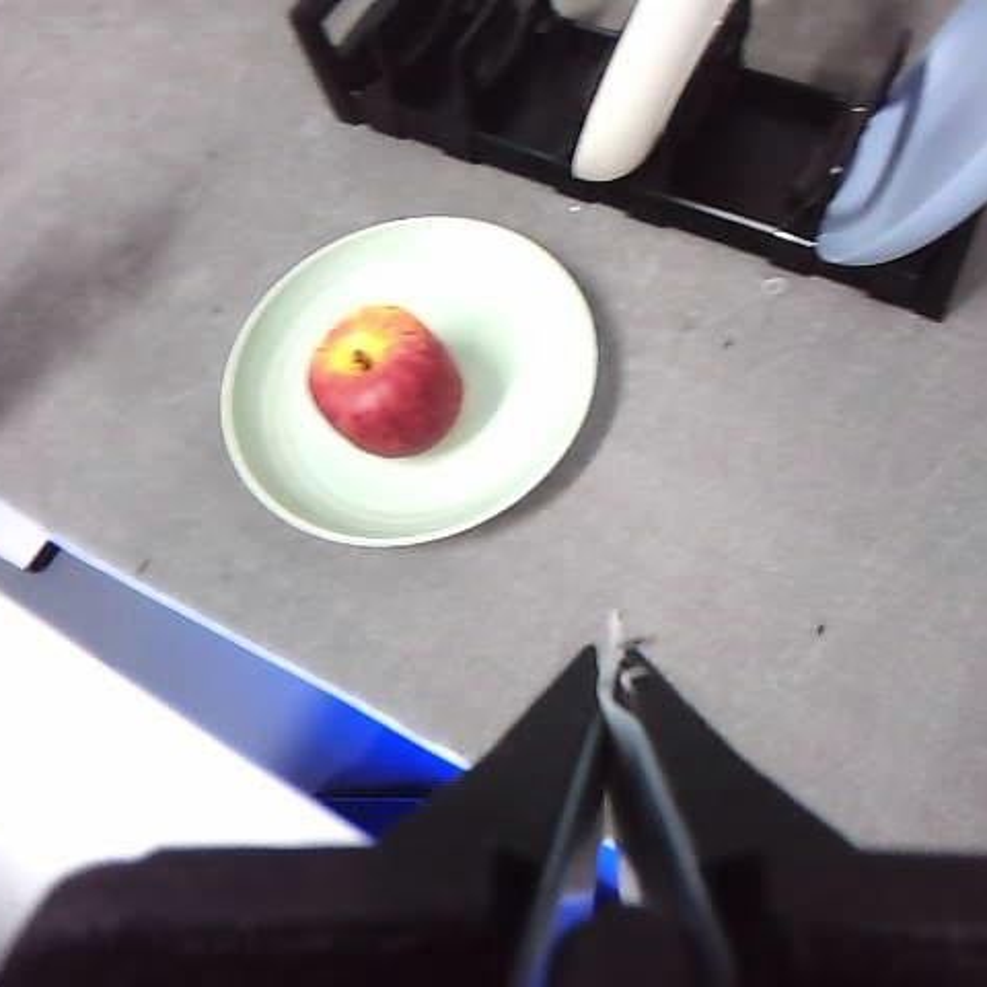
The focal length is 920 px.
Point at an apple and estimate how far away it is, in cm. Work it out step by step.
Location: (383, 379)
Opposite edges: (332, 329), (441, 438)
Apparent size = sqrt((441 - 332)^2 + (438 - 329)^2) = 154 px
Physical size ≈ 7.4 cm
Distance = focal length * physical size / apparent size = 920 * 7.4 / 154 = 44.2 cm
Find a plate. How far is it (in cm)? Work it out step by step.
Location: (506, 309)
Opposite edges: (230, 458), (588, 305)
Apparent size = sqrt((588 - 230)^2 + (458 - 305)^2) = 389 px
Physical size ≈ 20.2 cm
Distance = focal length * physical size / apparent size = 920 * 20.2 / 389 = 47.8 cm
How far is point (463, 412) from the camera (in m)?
0.500
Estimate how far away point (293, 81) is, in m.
0.616
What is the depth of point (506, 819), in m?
0.083
